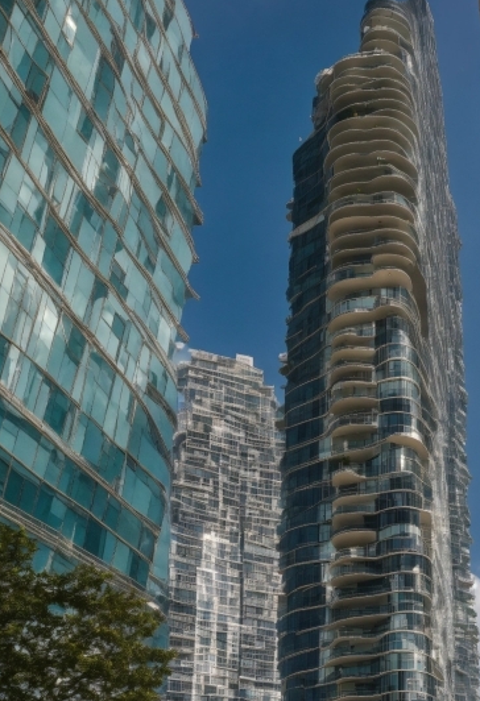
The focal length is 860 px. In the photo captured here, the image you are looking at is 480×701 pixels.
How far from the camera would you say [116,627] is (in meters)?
24.7

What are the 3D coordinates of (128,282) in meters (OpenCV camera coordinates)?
(-5.78, -3.51, 45.22)

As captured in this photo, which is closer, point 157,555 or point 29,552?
point 29,552

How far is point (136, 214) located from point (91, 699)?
29433 millimetres

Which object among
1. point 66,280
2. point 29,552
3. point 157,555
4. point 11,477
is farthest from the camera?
point 157,555

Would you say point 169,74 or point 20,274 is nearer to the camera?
point 20,274

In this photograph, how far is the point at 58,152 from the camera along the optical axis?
38.9m

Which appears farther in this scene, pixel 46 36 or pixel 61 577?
pixel 46 36

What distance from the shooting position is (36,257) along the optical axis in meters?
36.3

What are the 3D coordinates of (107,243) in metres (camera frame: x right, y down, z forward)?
(-6.54, -5.29, 43.17)

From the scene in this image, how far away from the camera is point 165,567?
157ft

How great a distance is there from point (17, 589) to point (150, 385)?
26.0 m

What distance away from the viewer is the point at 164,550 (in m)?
48.0

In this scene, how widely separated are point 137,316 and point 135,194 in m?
6.71

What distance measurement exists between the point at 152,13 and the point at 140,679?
134ft

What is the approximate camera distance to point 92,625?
23.1 meters

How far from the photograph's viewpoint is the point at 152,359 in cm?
4804

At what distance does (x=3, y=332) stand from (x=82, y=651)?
14.7m

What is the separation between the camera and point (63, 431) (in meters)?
37.4

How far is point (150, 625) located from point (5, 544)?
548 centimetres

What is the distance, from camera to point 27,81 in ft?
121

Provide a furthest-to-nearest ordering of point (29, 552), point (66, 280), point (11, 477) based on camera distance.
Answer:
point (66, 280) > point (11, 477) > point (29, 552)

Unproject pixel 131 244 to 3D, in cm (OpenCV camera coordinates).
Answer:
(-571, -556, 4587)
